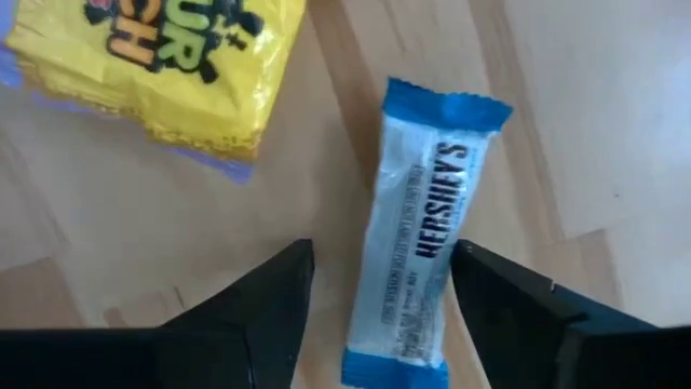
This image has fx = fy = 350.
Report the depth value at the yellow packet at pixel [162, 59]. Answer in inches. Maybe 3.0 inches.
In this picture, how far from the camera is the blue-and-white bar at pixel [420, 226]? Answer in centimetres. Somewhere near 9.5 centimetres.
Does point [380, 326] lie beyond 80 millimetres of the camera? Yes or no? yes
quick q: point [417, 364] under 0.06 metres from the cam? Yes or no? no
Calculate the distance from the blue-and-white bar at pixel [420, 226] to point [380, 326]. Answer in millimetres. Just about 33 millimetres.
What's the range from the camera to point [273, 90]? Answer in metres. Looks like 0.083 metres.
